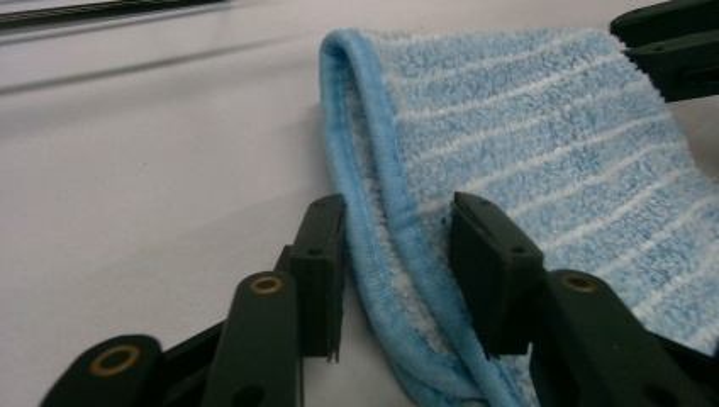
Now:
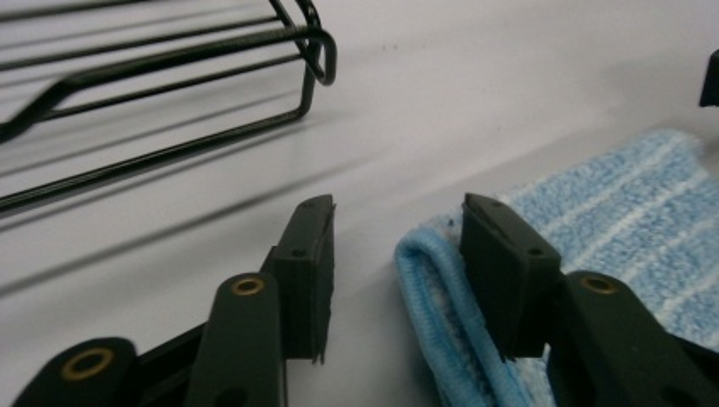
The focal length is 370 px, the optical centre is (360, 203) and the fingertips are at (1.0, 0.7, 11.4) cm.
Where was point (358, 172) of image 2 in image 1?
[281, 47]
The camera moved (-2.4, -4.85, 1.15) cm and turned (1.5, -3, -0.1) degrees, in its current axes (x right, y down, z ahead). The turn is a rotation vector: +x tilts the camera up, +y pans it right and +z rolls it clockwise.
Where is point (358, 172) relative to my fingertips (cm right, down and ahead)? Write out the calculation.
Same point in image 1: (281, 47)
Lens distortion: small
With the camera's turn undone = (281, 47) rotated by (-1.5, 3, 0.1) degrees = (302, 60)
Shift in y = 60 − 172 = -112 px
Pixels from centre = 60 − 203 = -143 px
Depth = (focal length × move down − pixels from centre × move ahead) / shift = (370 × (-4.85) − (-143) × 1.15) / (-112) = (-1794.5 − (-164.45)) / (-112) = -1630.05 / (-112) = 14.6 cm
Right of the camera = (x − centre x) × depth / focal length = (358 − 360) × 14.6 / 370 = -0.1 cm
Down from the camera = (y − centre y) × depth / focal length = (172 − 203) × 14.6 / 370 = -1.2 cm
Offset = (right, down, depth) − fingertips = (-0.1, -1.2, 14.6) − (1.0, 0.7, 11.4) = (-1.1, -1.9, 3.2) cm
Would closing now pinch that exact spot? no
